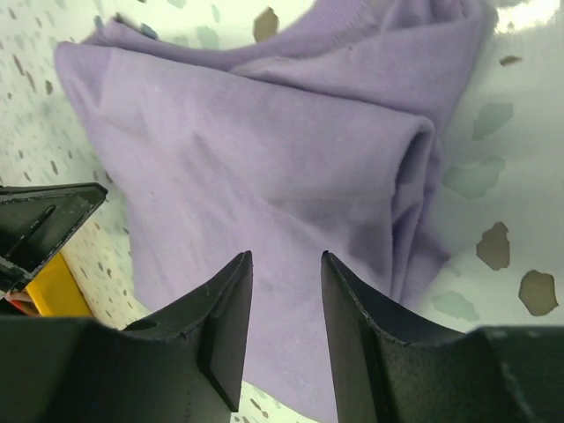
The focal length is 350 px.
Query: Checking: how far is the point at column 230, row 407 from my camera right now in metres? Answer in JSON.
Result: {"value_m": 0.094}
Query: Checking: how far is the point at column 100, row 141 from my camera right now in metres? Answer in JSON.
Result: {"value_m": 0.240}
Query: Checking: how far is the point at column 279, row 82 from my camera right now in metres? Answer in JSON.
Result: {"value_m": 0.152}
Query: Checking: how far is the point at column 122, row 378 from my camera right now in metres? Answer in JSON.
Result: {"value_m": 0.041}
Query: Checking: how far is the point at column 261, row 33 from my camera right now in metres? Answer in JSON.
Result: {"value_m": 0.158}
